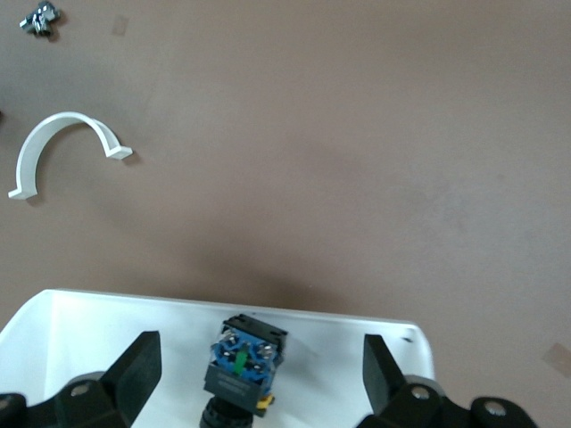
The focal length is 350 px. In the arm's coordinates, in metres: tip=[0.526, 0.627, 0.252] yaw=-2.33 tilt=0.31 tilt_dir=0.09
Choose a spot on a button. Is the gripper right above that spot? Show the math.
Button: pixel (259, 349)
Where the gripper would land: (286, 320)
Offset right in the picture ≈ -0.010 m
Offset up in the picture ≈ -0.012 m
Picture right, in the arm's axes = (cos(yaw), sin(yaw)) = (cos(-2.33), sin(-2.33)) = (-0.688, -0.725)
Picture up, in the arm's axes = (-sin(yaw), cos(yaw)) = (0.725, -0.688)
Move = offset right × picture right + offset up × picture up = -0.010 × (-0.688, -0.725) + (-0.012) × (0.725, -0.688) = (-0.002, 0.016) m
New position = tip + move = (0.526, 0.627) + (-0.002, 0.016) = (0.524, 0.643) m
Length of the move = √((-0.002)² + 0.016²) = 0.016 m
Lined up (within 0.02 m)? 0.016 < 0.02, so yes
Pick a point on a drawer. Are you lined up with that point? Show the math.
Drawer: pixel (98, 334)
Where the gripper would land: (286, 320)
Offset right in the picture ≈ -0.138 m
Offset up in the picture ≈ -0.016 m
Picture right, in the arm's axes = (cos(yaw), sin(yaw)) = (cos(-2.33), sin(-2.33)) = (-0.688, -0.725)
Picture up, in the arm's axes = (-sin(yaw), cos(yaw)) = (0.725, -0.688)
Move = offset right × picture right + offset up × picture up = -0.138 × (-0.688, -0.725) + (-0.016) × (0.725, -0.688) = (0.083, 0.111) m
New position = tip + move = (0.526, 0.627) + (0.083, 0.111) = (0.609, 0.738) m
Length of the move = √(0.083² + 0.111²) = 0.139 m
Lined up (within 0.02 m)? 0.139 ≥ 0.02, so no
